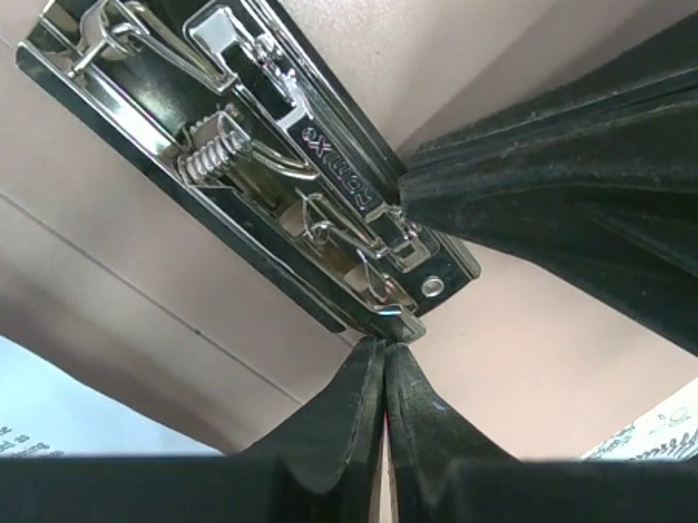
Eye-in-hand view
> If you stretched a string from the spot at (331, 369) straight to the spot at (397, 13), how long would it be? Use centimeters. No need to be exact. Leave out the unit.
9
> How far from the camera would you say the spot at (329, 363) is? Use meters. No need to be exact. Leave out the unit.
0.15
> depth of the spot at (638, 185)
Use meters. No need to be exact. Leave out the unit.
0.08
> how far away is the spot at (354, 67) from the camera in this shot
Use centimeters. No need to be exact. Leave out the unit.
11
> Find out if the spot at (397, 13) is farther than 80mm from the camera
Yep.
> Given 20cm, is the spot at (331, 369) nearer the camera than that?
Yep.
